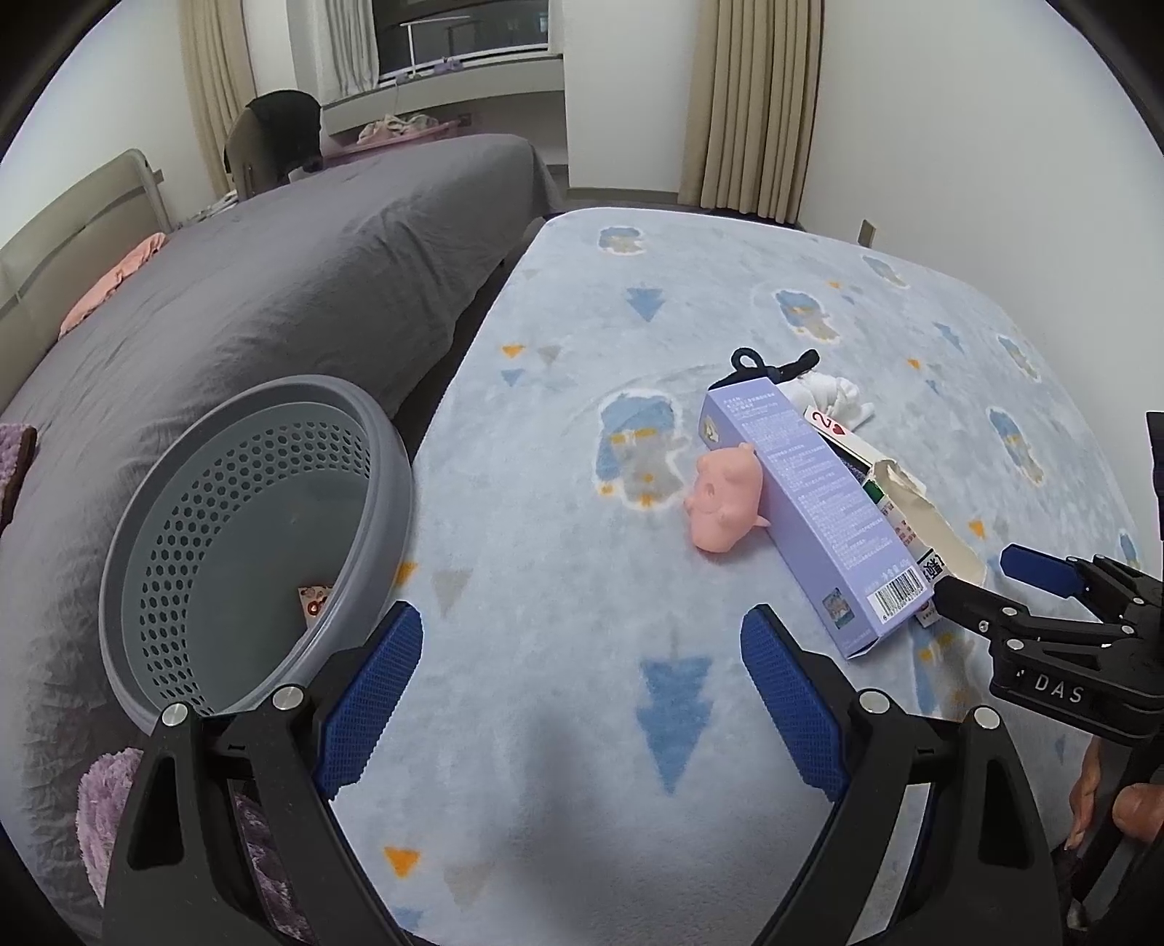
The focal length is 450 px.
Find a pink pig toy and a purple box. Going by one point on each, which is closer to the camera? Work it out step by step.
Pink pig toy: at (721, 507), depth ≈ 18.4 cm
Purple box: at (846, 557), depth ≈ 16.3 cm
Depths: 16.3 < 18.4
Closer to the camera: purple box
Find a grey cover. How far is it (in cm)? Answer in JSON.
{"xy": [349, 271], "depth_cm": 47.7}
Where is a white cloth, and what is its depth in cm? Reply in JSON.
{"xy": [834, 395], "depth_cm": 22.3}
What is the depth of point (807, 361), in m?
0.239
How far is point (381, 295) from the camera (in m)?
0.542
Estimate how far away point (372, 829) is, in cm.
12.5
